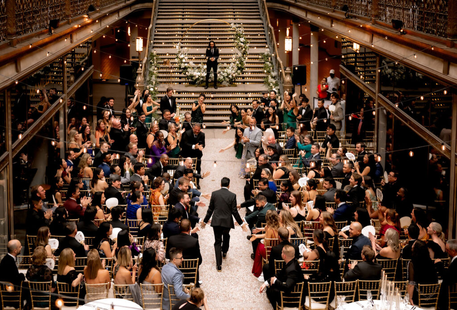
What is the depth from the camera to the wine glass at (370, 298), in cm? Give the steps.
Edge pixels: (368, 290), (371, 305)
Physical size across the line of sight ≈ 19.1 cm
Apparent size = √((371 - 368)² + (305 - 290)²) = 15 px
Focal length ≈ 620 px
Depth = focal length × physical size / apparent size = 620 × 19.1 / 15 = 789.5 cm
